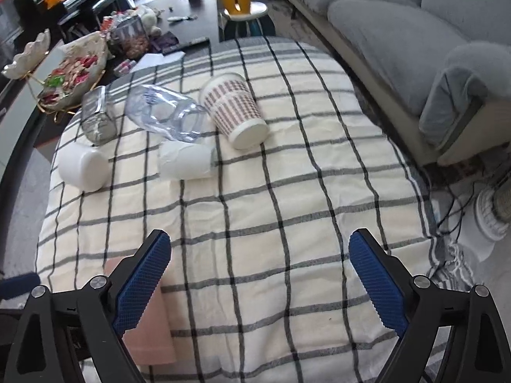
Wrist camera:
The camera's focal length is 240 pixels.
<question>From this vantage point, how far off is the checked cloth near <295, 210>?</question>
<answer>Somewhere near 0.269 metres.</answer>
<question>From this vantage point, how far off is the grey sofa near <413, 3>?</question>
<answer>Somewhere near 0.932 metres.</answer>
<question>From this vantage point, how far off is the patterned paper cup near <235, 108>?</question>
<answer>Somewhere near 0.289 metres.</answer>
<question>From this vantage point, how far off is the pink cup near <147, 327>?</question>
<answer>Somewhere near 0.185 metres.</answer>
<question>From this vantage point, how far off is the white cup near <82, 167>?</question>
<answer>Somewhere near 0.270 metres.</answer>
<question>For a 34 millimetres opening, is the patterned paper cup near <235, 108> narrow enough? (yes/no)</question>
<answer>No.</answer>
